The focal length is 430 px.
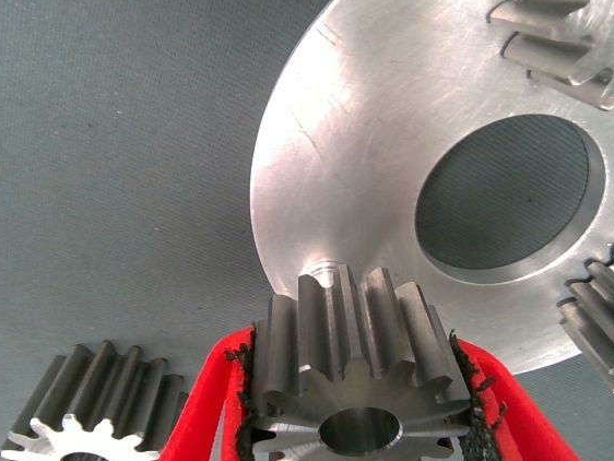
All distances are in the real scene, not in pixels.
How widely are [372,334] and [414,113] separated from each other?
5.4 cm

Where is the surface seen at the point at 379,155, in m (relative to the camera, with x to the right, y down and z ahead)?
(0.018, -0.019, 0.107)

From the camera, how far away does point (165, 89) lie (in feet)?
0.342

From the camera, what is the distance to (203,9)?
0.315 ft

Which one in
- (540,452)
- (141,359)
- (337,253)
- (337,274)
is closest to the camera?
(540,452)

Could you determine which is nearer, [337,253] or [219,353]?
[219,353]

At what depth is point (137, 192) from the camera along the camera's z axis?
4.62 inches

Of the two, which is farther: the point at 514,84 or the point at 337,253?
the point at 337,253

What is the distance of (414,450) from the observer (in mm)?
83

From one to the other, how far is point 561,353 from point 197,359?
12.7 cm

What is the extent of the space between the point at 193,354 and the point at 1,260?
66 millimetres

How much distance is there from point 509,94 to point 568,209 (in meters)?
0.045

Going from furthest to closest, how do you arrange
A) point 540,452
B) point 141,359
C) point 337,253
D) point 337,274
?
point 141,359, point 337,253, point 337,274, point 540,452

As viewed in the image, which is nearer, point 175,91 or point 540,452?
point 540,452

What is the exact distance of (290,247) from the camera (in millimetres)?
120

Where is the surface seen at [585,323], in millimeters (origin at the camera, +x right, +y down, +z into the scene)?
(83, 28, 124)

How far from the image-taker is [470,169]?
0.117 meters

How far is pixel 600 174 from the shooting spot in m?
0.114

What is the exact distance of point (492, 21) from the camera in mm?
89

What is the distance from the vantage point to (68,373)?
0.136m

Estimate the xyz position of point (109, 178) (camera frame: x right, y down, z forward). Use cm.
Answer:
(-5.3, -1.4, 11.5)

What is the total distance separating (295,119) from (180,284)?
6.5cm

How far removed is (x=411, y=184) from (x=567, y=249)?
2.15 inches
